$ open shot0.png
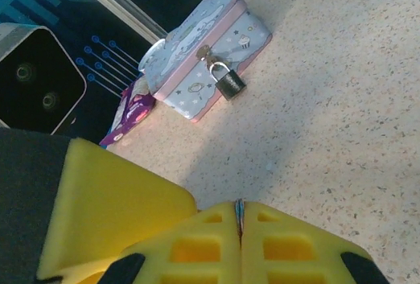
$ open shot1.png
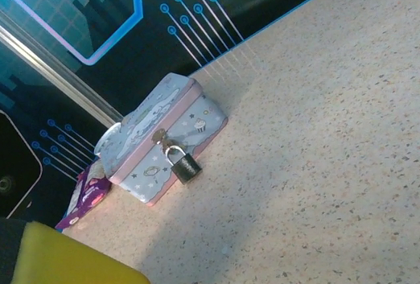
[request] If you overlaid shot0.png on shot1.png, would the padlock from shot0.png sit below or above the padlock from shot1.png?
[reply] above
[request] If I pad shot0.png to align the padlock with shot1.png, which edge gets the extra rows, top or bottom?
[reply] top
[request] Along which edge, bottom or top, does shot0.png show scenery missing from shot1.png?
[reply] bottom
